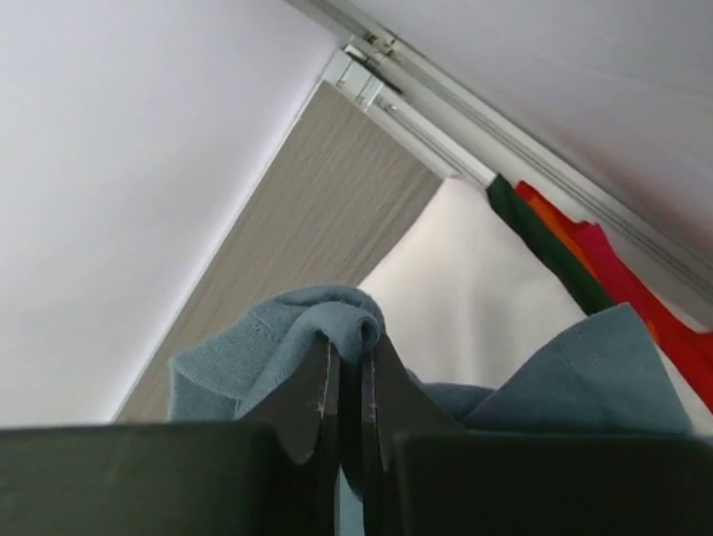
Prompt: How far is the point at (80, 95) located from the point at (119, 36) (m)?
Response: They're about 0.052 meters apart.

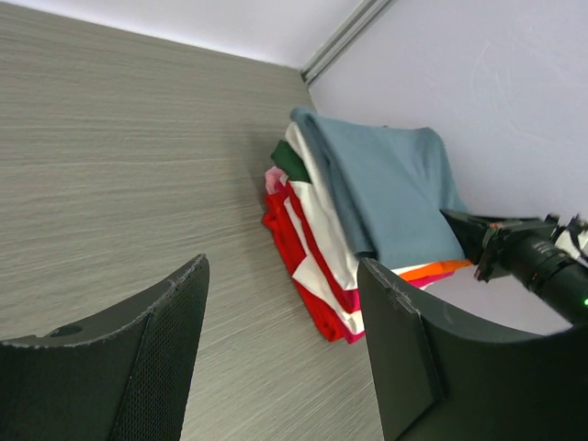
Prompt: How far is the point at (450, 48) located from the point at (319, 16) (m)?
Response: They're about 0.226 meters apart.

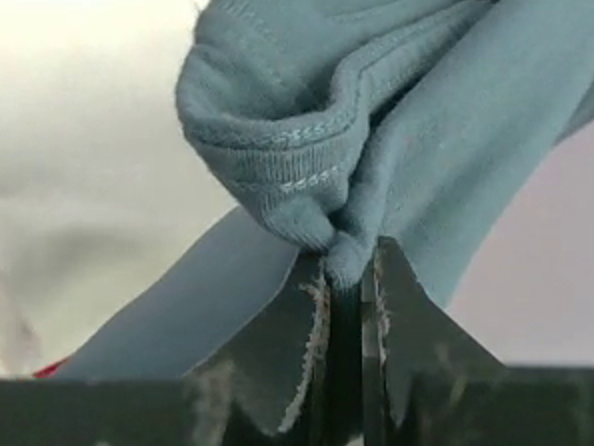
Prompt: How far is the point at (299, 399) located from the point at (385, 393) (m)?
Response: They're about 0.008 meters apart.

